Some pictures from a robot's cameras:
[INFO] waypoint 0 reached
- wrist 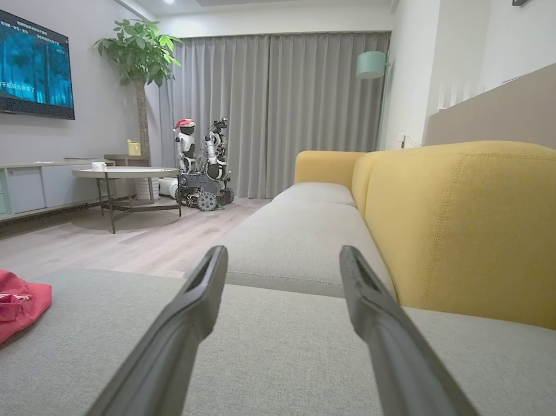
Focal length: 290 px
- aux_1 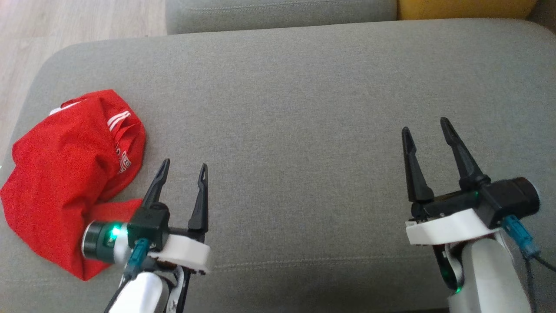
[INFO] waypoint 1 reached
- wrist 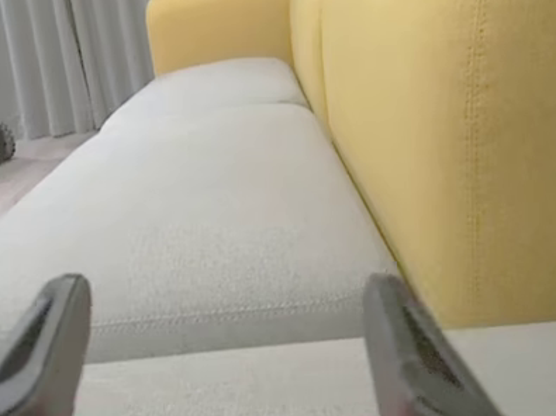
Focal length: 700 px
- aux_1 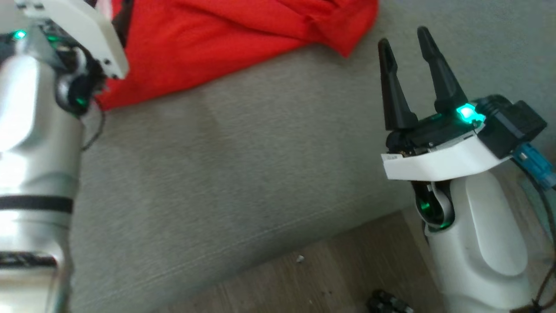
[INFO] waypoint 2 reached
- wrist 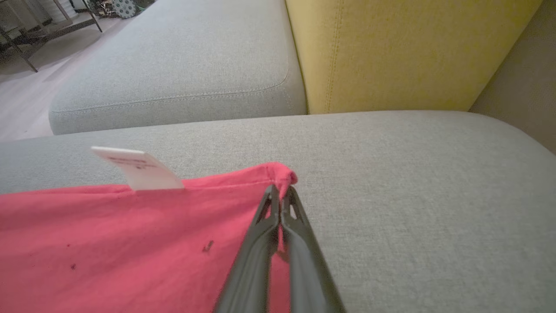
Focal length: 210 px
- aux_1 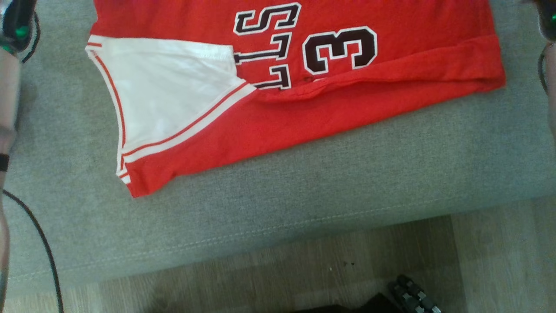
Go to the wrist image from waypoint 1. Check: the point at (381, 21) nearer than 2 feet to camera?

no

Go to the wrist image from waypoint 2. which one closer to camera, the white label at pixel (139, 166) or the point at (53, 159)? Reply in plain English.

Between the white label at pixel (139, 166) and the point at (53, 159), the lens is nearest to the white label at pixel (139, 166).

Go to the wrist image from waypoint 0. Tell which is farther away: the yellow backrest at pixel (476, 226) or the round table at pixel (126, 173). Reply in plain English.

Comparing how far the yellow backrest at pixel (476, 226) and the round table at pixel (126, 173) are from the camera, the farther is the round table.

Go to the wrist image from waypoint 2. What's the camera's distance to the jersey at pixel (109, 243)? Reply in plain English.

The picture puts the jersey at pixel (109, 243) at a depth of 0.6 feet.

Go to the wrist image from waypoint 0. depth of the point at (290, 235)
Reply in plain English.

The range from the camera to the point at (290, 235) is 3.1 feet.

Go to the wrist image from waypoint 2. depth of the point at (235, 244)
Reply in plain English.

The distance from the camera to the point at (235, 244) is 0.5 feet.

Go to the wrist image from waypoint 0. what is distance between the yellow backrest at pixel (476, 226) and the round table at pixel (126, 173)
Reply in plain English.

Between the yellow backrest at pixel (476, 226) and the round table at pixel (126, 173), the distance is 7.3 feet.

